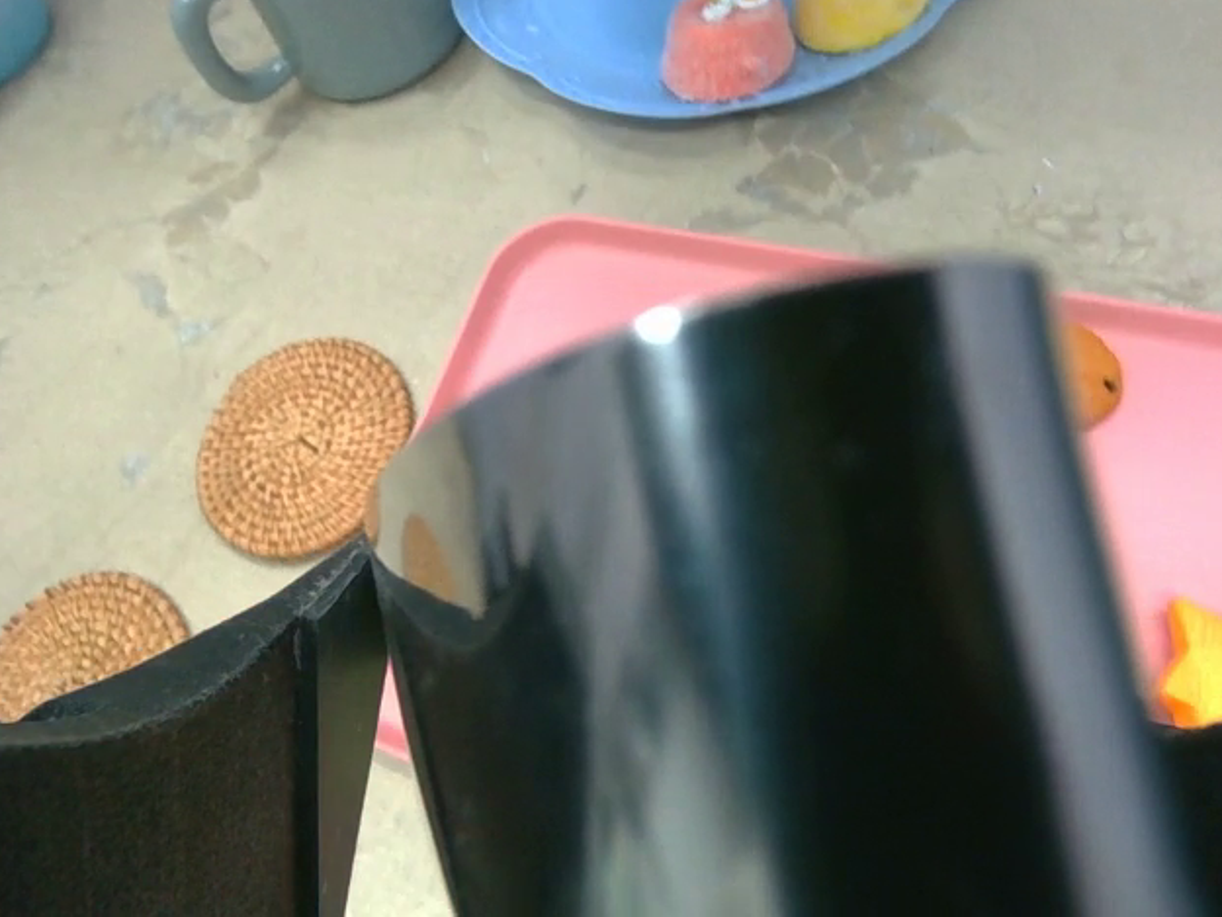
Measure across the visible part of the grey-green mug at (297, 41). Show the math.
Actual span ≈ 12.7 cm
Endpoints: (180, 41), (456, 41)
Span in the image = 456 - 180 = 276 px
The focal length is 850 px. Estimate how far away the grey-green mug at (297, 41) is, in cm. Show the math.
Depth = focal length · actual span / span in the image = 850 · 12.7 / 276 = 39.1 cm
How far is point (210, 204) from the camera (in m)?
0.430
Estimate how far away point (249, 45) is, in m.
0.469
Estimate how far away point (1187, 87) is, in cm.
31.8
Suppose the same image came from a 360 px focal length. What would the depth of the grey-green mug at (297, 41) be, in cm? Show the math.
Depth = focal length · actual span / span in the image = 360 · 12.7 / 276 = 16.6 cm
